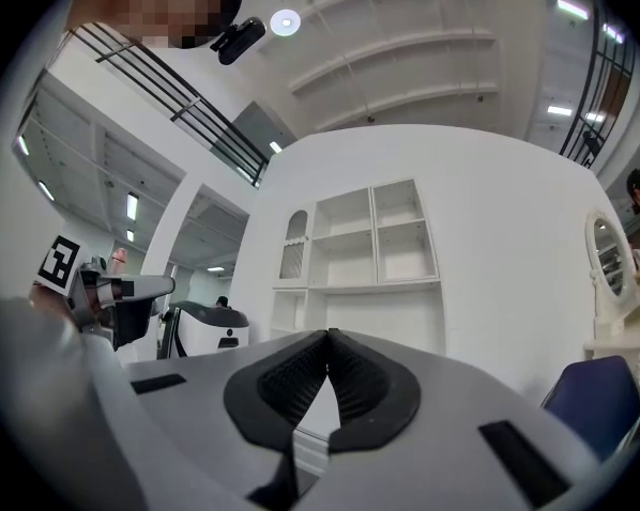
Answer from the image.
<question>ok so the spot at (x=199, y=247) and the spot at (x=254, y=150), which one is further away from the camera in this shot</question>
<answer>the spot at (x=199, y=247)</answer>
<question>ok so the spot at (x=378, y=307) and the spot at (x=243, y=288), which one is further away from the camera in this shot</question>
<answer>the spot at (x=243, y=288)</answer>
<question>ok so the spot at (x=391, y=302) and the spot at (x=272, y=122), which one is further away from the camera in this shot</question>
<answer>the spot at (x=272, y=122)</answer>
